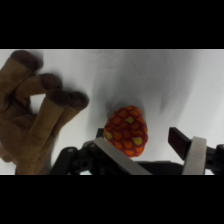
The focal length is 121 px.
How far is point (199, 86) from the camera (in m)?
0.194
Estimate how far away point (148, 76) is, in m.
0.186
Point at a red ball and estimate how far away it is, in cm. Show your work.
Position in the image: (126, 131)
Endpoints: (111, 116), (146, 143)
Apparent span = sqrt((146 - 111)^2 + (143 - 116)^2) = 44 px
Actual span: about 6.0 cm
Depth = focal length * actual span / apparent span = 121 * 6.0 / 44 = 16.5 cm
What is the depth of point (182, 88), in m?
0.193
